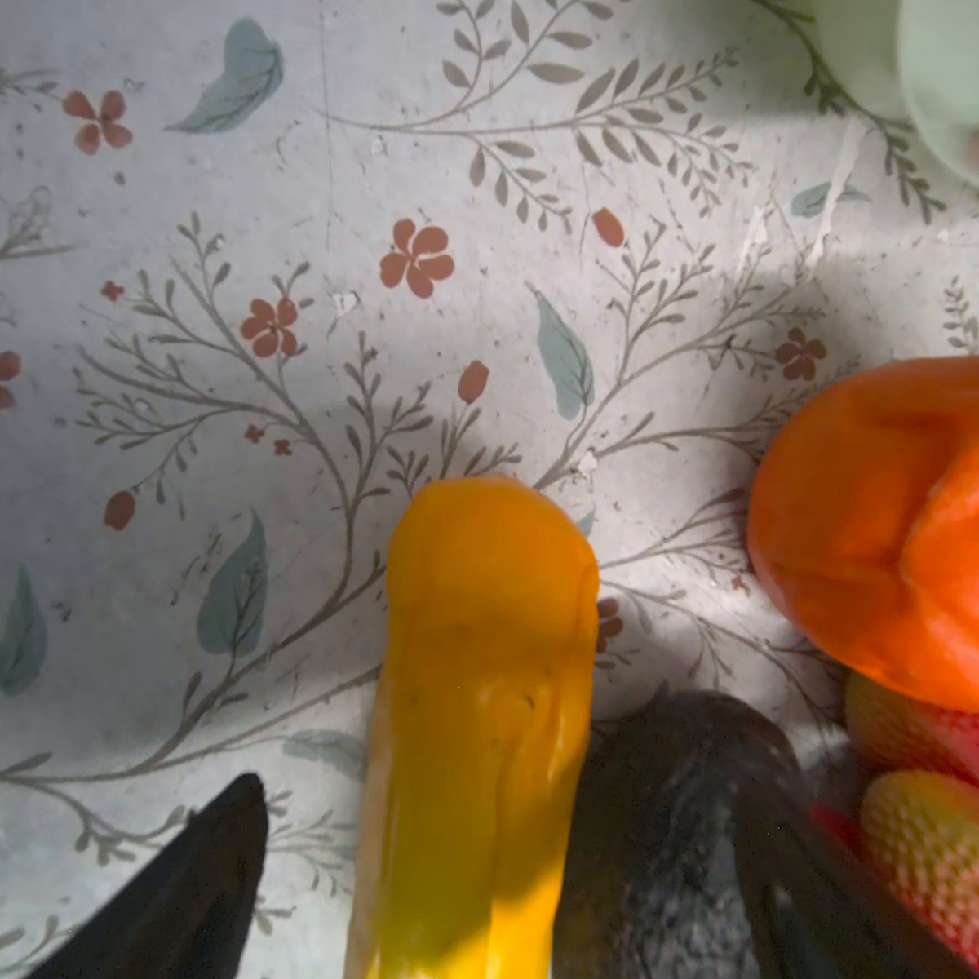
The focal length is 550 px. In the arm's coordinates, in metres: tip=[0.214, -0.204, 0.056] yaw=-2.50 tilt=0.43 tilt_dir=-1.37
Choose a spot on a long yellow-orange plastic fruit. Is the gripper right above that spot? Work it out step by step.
Long yellow-orange plastic fruit: pixel (478, 736)
Going straight down, the gripper lands at: (489, 792)
Error right in the picture ≈ -0.001 m
Error up in the picture ≈ 0.010 m
Picture right, in the arm's axes = (cos(yaw), sin(yaw)) = (cos(-2.50), sin(-2.50)) = (-0.801, -0.598)
Picture up, in the arm's axes = (-sin(yaw), cos(yaw)) = (0.598, -0.801)
Move = error right * picture right + error up * picture up = -0.001 * (-0.801, -0.598) + 0.010 * (0.598, -0.801) = (0.007, -0.007) m
Goal = tip + move = (0.214, -0.204) + (0.007, -0.007) = (0.221, -0.211) m
Length of the move = sqrt(0.007^2 + (-0.007)^2) = 0.010 m
Lined up (within 0.02 m)? 0.010 < 0.02, so yes
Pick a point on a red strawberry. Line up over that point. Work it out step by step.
Red strawberry: pixel (967, 858)
Going straight down, the gripper lands at: (489, 792)
Error right in the picture ≈ 0.092 m
Error up in the picture ≈ -0.017 m
Picture right, in the arm's axes = (cos(yaw), sin(yaw)) = (cos(-2.50), sin(-2.50)) = (-0.801, -0.598)
Picture up, in the arm's axes = (-sin(yaw), cos(yaw)) = (0.598, -0.801)
Move = error right * picture right + error up * picture up = 0.092 * (-0.801, -0.598) + (-0.017) * (0.598, -0.801) = (-0.084, -0.041) m
Goal = tip + move = (0.214, -0.204) + (-0.084, -0.041) = (0.130, -0.245) m
Length of the move = sqrt((-0.084)^2 + (-0.041)^2) = 0.093 m
Already lined up (within 0.02 m)? 0.093 >= 0.02, so no
